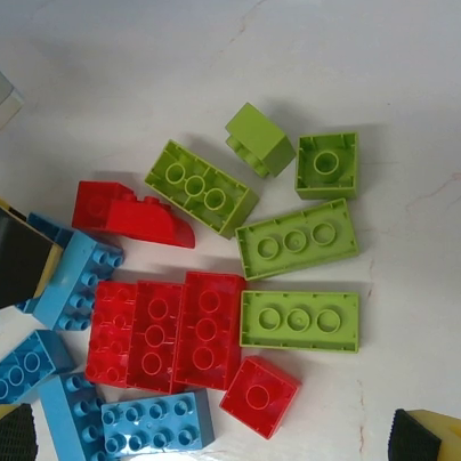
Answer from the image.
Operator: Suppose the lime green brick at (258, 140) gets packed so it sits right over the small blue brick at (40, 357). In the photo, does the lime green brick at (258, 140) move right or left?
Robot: Left
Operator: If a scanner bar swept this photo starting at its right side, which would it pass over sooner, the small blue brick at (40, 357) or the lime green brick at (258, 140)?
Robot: The lime green brick
